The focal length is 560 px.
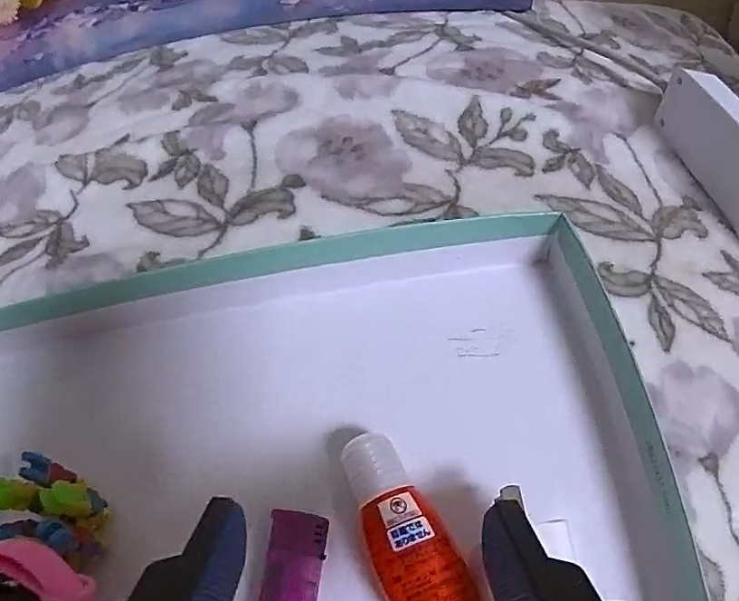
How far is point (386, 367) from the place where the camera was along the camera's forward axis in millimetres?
219

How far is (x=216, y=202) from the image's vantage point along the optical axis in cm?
28.1

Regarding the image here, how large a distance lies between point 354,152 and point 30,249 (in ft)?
0.62

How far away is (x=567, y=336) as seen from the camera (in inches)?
8.75

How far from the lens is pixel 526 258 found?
0.24m

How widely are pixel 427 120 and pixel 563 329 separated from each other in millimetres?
148

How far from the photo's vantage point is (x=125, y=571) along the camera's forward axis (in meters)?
0.17

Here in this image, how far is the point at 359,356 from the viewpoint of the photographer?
22.2cm

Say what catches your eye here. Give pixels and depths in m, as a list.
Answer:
- flowered bedspread (260, 159): 0.296 m
- tray (605, 314): 0.201 m
- orange bottle (421, 558): 0.157 m

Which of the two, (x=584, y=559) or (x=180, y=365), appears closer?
(x=584, y=559)

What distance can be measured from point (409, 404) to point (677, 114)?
0.24m

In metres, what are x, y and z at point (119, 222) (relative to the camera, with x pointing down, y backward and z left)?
(-0.045, -0.280, 0.134)

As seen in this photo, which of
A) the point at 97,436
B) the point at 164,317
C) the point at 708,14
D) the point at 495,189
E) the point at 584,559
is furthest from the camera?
the point at 708,14

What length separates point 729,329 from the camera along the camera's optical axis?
22.4 centimetres

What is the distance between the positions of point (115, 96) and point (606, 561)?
405mm

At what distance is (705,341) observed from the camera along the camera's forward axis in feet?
0.72

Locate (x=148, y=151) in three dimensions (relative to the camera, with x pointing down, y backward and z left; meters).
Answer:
(-0.092, -0.310, 0.132)

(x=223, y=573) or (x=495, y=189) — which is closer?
(x=223, y=573)
